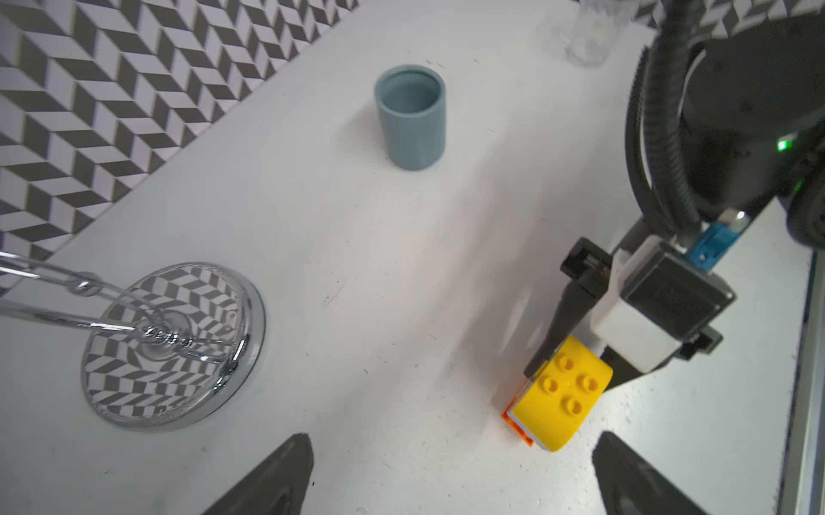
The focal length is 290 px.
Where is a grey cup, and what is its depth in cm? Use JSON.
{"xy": [411, 116], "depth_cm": 28.1}
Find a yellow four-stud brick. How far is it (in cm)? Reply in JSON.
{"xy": [563, 392], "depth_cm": 18.0}
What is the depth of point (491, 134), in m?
0.368
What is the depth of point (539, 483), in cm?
23.2
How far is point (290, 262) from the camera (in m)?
0.308
